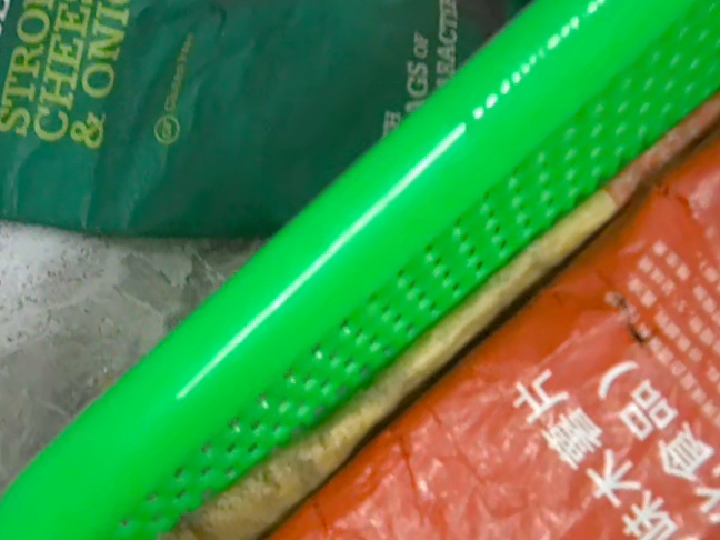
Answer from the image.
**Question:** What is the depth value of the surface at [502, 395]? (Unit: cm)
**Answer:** It's roughly 18.8 centimeters from the lens.

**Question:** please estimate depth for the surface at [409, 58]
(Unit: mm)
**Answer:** Roughly 234 millimeters from the viewpoint.

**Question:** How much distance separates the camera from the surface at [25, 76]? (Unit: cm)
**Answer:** About 23.4 centimeters.

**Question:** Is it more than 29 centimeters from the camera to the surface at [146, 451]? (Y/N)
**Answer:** N

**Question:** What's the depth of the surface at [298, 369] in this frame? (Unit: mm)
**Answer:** About 146 millimeters.

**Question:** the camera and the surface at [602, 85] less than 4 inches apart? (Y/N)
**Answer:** N

